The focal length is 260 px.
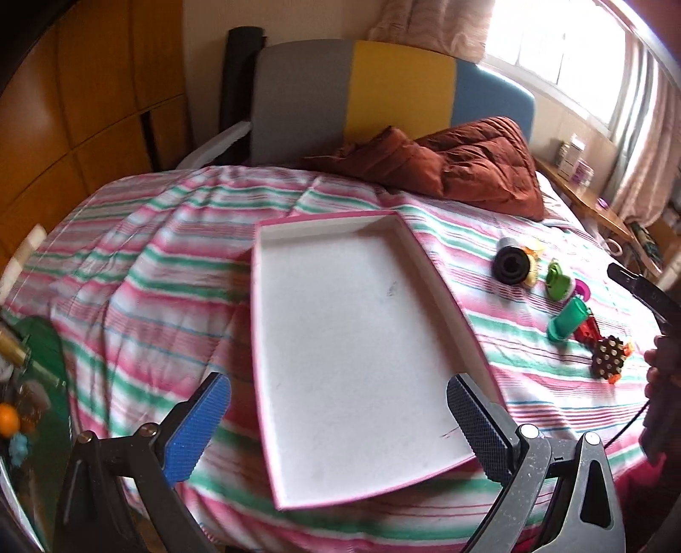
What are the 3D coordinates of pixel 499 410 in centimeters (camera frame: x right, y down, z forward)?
(5.6, 3.9, 7.3)

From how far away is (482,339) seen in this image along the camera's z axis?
0.829 ft

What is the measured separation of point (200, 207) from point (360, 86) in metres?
0.749

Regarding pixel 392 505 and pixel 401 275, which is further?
pixel 401 275

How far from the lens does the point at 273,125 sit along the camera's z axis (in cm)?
83.6

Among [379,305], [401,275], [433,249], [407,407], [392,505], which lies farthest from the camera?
[433,249]

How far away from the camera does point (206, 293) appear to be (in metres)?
0.272

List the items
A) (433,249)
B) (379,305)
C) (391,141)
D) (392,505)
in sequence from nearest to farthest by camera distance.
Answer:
1. (392,505)
2. (379,305)
3. (433,249)
4. (391,141)

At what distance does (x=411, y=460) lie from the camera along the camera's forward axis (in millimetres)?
172

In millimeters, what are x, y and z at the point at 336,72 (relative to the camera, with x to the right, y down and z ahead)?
(-4, -807, 680)

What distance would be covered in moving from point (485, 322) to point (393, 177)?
0.289m

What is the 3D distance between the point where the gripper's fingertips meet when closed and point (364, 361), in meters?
0.102

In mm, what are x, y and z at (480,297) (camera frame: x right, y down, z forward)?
(177, 1, 292)

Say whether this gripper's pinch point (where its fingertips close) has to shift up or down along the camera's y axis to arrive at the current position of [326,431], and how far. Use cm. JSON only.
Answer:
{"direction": "down", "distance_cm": 7.1}

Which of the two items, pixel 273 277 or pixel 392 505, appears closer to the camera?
pixel 392 505

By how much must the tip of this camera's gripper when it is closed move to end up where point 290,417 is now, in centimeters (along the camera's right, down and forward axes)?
(-3.8, 6.2, 6.2)

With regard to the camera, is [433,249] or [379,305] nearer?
[379,305]

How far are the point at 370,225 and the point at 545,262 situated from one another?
0.342 m

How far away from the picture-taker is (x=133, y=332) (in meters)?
0.230

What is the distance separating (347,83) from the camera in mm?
702

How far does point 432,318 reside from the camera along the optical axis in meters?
0.261

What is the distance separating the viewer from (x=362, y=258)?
12.29 inches

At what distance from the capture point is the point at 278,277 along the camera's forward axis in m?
0.285

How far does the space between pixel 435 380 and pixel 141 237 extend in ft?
1.517

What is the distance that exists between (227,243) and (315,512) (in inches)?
12.74

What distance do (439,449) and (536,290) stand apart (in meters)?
0.299

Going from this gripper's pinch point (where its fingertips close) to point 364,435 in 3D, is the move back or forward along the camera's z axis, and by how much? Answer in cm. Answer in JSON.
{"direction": "forward", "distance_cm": 5.5}
